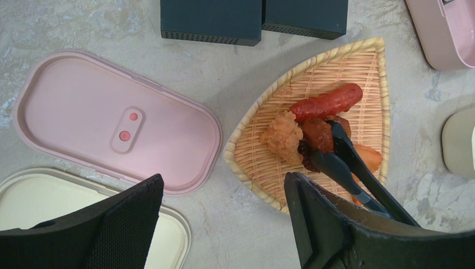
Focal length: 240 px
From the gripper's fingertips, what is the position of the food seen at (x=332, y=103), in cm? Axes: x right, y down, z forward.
10.8, -6.1, 11.6
